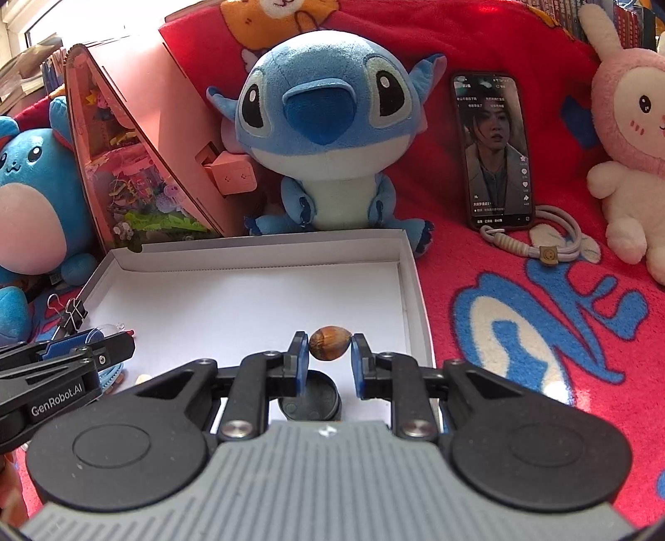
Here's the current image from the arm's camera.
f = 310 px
<question>Let me know the depth of the black round lid at 309,401. Report lengths in millimetres.</question>
<answer>About 160 millimetres</answer>
<question>how far is it the brown acorn-like nut at 329,343 to the phone at 495,155
Report lengths in millimetres.</question>
<answer>About 253 millimetres</answer>
<question>Does the camera see the Stitch plush at 323,136 at a greater distance than the brown acorn-like nut at 329,343?</question>
<answer>Yes</answer>
<question>Tell me how far into the scene the phone at 495,155 sits, measured from the camera. Report lengths in millimetres.</question>
<answer>About 264 millimetres</answer>
<question>Please compute the straight-line distance between the black round lid at 309,401 and pixel 412,288. Report lengths in millimetres.</question>
<answer>About 104 millimetres</answer>
<question>Depth of pixel 286,216 from the viewer in millimetres?</question>
<answer>About 264 millimetres</answer>
<question>Tell me the distance between the Stitch plush at 323,136 and pixel 286,216. Report lengths in millimetres.</question>
<answer>About 89 millimetres</answer>
